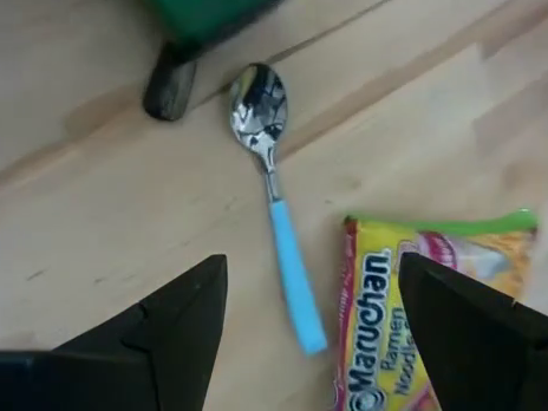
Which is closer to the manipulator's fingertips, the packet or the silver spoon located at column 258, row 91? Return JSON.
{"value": "silver spoon"}
